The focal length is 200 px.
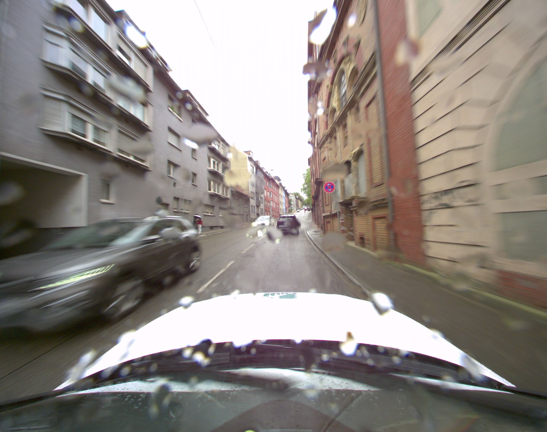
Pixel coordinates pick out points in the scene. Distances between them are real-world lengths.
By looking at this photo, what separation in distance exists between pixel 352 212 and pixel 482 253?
18.0 feet

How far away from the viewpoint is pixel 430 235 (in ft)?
15.4

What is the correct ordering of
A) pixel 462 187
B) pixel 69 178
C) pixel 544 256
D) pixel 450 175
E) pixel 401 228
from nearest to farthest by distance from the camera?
pixel 544 256 → pixel 462 187 → pixel 450 175 → pixel 401 228 → pixel 69 178

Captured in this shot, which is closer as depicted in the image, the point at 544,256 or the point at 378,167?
the point at 544,256

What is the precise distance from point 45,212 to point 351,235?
14.8 m

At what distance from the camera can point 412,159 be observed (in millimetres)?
5109

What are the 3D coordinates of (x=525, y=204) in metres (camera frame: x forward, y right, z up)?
(2.93, 3.55, 0.14)

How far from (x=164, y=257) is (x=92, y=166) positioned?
9447 mm

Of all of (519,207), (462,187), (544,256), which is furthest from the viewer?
(462,187)

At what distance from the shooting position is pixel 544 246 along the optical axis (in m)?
2.75

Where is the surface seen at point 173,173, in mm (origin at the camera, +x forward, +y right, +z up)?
(18894, -9594, 3741)

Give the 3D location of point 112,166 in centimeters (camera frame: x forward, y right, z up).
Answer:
(1117, -898, 260)

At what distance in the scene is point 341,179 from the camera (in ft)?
34.7

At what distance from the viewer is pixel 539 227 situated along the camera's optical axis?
2.77m

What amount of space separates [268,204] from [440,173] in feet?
177

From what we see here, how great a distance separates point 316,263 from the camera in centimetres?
659

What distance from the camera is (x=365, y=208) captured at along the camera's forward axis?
788cm

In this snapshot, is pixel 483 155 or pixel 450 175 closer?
pixel 483 155

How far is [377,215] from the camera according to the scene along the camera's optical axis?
6924mm

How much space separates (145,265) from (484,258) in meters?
5.96

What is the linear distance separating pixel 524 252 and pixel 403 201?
274 cm

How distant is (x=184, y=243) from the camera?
16.7ft

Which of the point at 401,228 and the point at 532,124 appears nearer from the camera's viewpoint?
the point at 532,124
